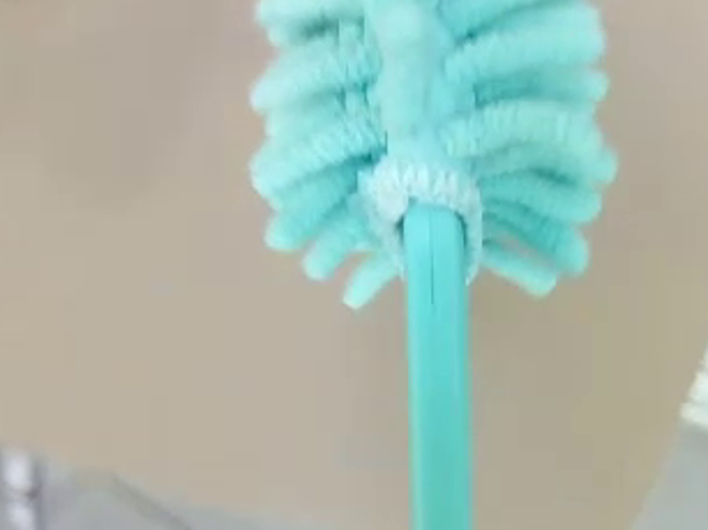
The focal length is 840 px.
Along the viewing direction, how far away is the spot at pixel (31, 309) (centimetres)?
The spot at pixel (31, 309) lies at roughly 51.0 cm from the camera.
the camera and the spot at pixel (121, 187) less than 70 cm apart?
yep
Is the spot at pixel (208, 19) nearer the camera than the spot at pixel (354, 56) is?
nope
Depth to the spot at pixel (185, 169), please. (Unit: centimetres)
The camera sees the spot at pixel (185, 169) at a depth of 46.6 cm.
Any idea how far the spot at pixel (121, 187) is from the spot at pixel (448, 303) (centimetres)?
Taking depth into account, the spot at pixel (121, 187) and the spot at pixel (448, 303) are 38.4 cm apart.
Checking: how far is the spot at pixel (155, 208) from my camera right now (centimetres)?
The estimated depth of the spot at pixel (155, 208) from the camera is 47.7 cm.
